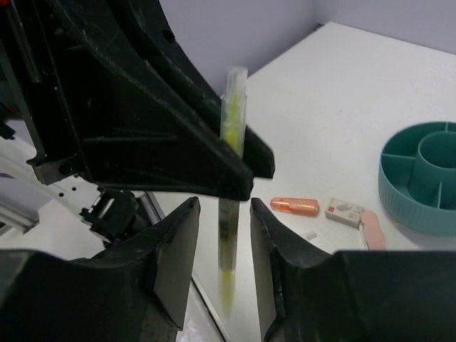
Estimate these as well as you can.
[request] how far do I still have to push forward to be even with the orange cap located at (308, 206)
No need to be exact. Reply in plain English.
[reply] Projected onto the approach axis, the distance from the fingertips to the orange cap located at (308, 206) comes to 18 cm.
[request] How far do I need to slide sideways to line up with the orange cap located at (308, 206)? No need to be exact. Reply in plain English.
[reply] The off-center distance of the orange cap located at (308, 206) from the gripper centerline is 13 cm to the right.
